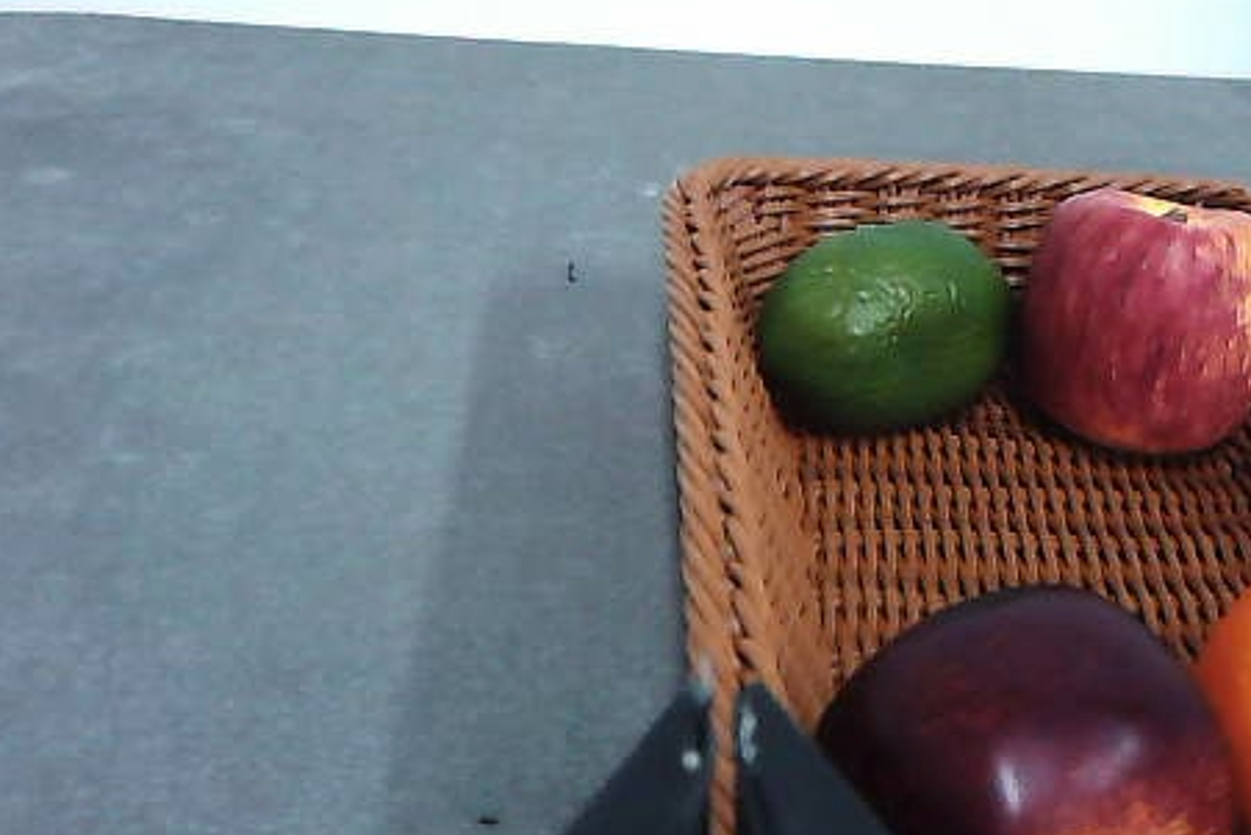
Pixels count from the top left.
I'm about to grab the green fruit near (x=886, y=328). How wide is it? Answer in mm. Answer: To fit around the green fruit near (x=886, y=328), the fingers should spread 72 millimetres.
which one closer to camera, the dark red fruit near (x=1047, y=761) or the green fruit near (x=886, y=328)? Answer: Of the dark red fruit near (x=1047, y=761) and the green fruit near (x=886, y=328), the shallower in depth is the dark red fruit.
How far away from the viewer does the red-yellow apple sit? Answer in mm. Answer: Along the camera's viewing axis, the red-yellow apple is 328 millimetres out.
